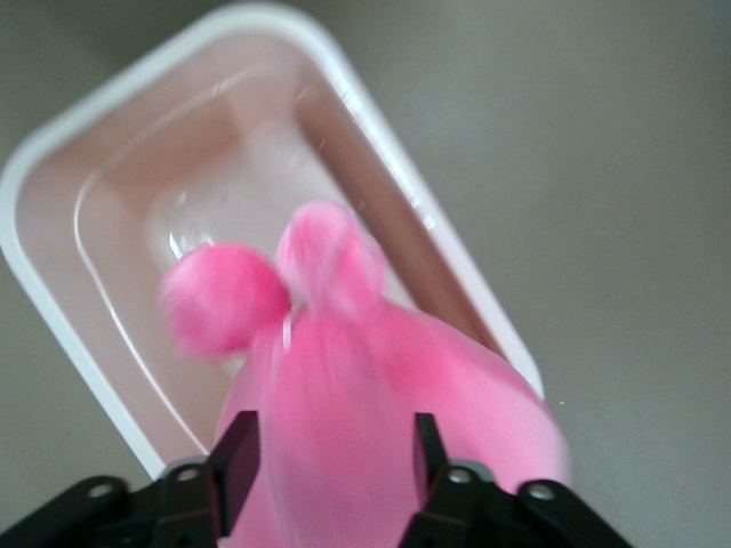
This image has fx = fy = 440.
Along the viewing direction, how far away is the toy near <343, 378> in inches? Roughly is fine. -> 8
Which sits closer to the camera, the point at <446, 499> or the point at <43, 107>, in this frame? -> point at <446, 499>
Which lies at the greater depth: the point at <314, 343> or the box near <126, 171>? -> box near <126, 171>
